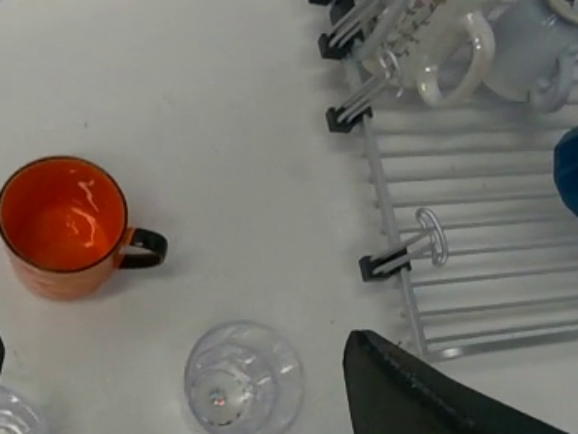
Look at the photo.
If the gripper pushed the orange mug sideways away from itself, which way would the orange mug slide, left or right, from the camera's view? left
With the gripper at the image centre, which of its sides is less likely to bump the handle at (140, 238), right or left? right
